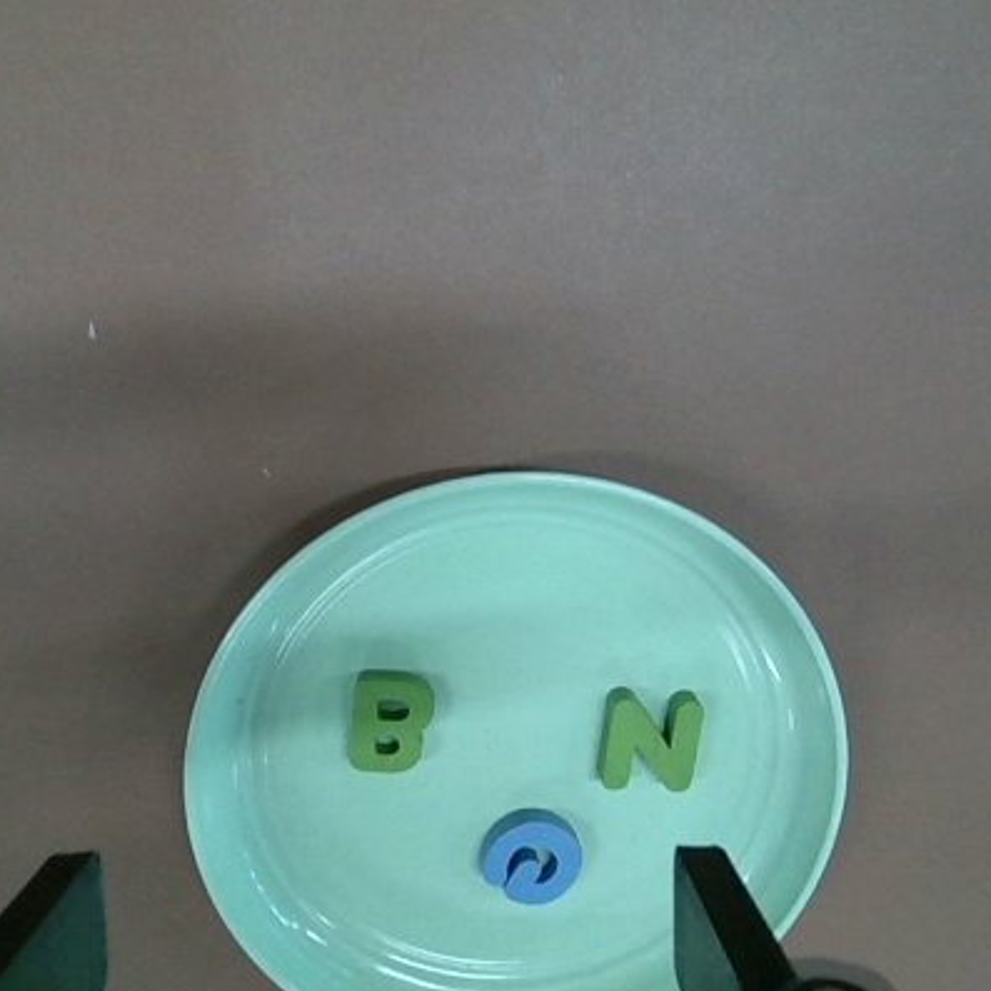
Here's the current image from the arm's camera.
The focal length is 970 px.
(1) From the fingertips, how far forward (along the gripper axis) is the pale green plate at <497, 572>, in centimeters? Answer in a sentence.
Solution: Only counting the approach direction, the pale green plate at <497, 572> is forward of the fingertip plane by 13 centimeters.
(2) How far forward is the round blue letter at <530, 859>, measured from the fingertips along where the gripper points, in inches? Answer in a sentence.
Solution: Counting only the direction the gripper points, the round blue letter at <530, 859> is ahead of the jaw tips by 5 inches.
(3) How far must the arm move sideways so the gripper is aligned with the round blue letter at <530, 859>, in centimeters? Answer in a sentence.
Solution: The lateral move that lines the hand up with the round blue letter at <530, 859> is 4 centimeters to the right.
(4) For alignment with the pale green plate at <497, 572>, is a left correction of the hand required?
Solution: no
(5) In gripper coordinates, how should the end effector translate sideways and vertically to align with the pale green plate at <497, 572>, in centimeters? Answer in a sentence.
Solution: The in-plane displacement from the gripper axis to the pale green plate at <497, 572> amounts to 3 centimeters to the right and 3 centimeters up.
